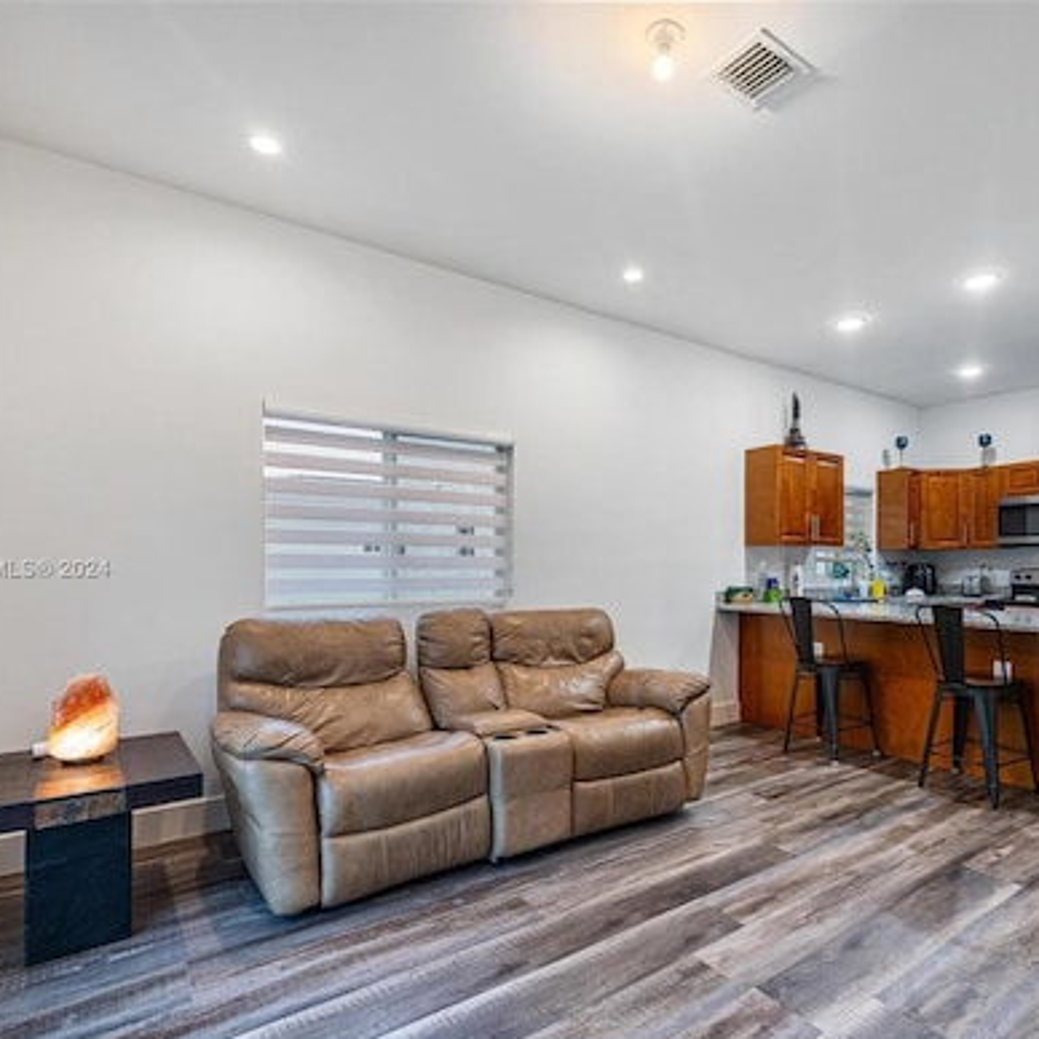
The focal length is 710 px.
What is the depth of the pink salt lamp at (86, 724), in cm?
257.0
